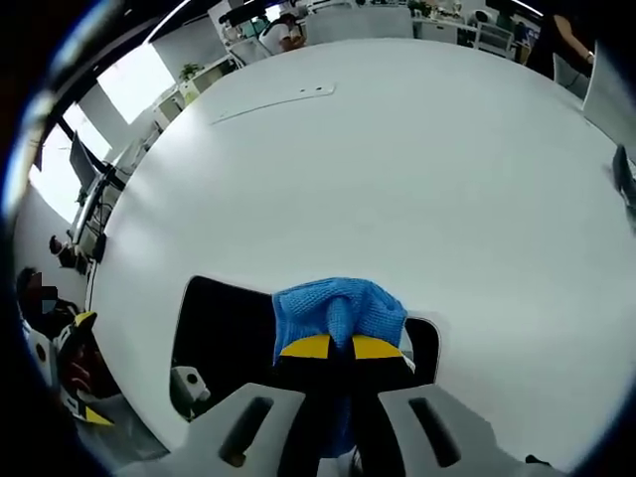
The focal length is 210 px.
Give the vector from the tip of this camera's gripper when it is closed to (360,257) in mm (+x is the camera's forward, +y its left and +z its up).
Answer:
(27, -13, 43)

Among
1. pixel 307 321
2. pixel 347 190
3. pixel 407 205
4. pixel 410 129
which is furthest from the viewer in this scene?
pixel 410 129

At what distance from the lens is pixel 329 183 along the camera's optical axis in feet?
0.635

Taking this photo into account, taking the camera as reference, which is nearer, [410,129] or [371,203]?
[371,203]

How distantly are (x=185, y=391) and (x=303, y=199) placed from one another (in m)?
0.230

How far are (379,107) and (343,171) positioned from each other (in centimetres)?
13.4

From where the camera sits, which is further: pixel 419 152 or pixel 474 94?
pixel 474 94

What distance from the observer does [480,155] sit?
0.170 m

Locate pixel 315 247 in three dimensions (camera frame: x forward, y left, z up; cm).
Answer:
(16.7, 1.0, -0.5)

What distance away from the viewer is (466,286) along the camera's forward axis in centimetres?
12.5

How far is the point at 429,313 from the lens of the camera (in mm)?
125

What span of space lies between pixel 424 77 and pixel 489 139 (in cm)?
21.3

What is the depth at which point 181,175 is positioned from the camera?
0.295 metres

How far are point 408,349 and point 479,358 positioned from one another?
57mm

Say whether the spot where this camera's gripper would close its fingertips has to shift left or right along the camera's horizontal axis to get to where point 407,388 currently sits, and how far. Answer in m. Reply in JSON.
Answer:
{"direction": "right", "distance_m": 0.019}

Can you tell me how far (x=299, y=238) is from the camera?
6.89 inches

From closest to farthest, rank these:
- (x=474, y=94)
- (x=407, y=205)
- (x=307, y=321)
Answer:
(x=307, y=321) < (x=407, y=205) < (x=474, y=94)

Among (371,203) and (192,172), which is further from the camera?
(192,172)

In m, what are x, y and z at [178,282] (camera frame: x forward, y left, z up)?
(0.191, 0.171, -0.047)

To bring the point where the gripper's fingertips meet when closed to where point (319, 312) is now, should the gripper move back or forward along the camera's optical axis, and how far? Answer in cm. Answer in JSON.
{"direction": "back", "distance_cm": 1.8}

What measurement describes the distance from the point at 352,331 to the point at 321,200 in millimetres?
121

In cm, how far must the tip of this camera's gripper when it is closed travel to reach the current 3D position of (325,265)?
5.0

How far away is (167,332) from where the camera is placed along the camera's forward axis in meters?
0.167

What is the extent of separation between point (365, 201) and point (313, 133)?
130mm

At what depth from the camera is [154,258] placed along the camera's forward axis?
222 millimetres

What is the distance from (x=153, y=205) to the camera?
28.8 cm

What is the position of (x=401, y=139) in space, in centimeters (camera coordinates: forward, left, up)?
(20.1, -8.1, 11.3)
